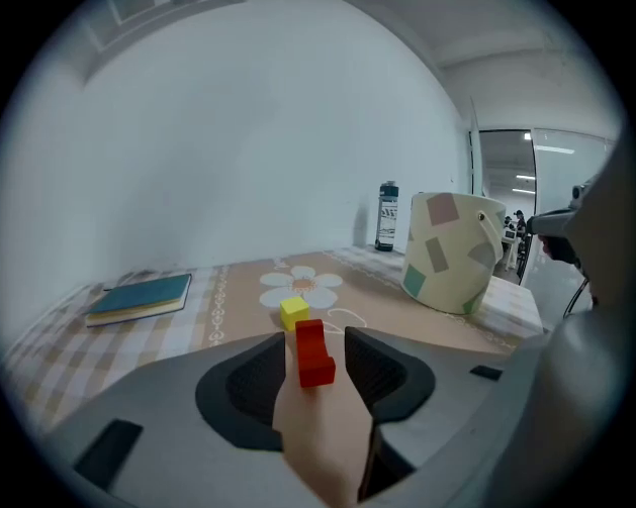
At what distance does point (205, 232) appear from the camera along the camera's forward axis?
35.7 centimetres

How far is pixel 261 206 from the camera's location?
1.360 ft

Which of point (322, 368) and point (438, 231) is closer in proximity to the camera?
point (322, 368)

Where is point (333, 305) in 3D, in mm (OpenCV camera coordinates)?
(24, 82, 235)

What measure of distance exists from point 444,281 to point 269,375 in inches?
10.05

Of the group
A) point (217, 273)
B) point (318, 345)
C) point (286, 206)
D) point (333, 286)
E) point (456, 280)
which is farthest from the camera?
point (286, 206)

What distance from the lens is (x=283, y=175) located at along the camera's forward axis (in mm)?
420

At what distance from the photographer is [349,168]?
523mm

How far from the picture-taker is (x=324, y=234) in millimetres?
544

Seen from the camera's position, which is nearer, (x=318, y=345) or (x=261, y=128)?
(x=318, y=345)

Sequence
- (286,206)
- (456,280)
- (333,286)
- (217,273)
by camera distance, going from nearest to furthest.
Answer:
(456,280) → (333,286) → (217,273) → (286,206)

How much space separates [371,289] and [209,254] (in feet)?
1.388

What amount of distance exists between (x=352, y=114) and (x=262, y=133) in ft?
1.225

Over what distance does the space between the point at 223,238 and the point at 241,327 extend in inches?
11.75

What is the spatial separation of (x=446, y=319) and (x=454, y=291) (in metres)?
0.045

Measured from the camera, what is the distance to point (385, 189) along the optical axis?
0.489 metres

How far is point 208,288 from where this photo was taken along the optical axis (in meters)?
0.264

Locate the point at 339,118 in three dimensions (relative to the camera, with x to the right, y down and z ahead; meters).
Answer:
(0.079, -0.498, 0.446)

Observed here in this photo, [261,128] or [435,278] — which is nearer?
[435,278]

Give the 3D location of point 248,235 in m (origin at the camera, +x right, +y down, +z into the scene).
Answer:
(-0.203, -0.053, 0.418)

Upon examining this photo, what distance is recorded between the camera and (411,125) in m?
0.643

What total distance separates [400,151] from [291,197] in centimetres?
64.9

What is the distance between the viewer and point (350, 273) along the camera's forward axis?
35.6 cm
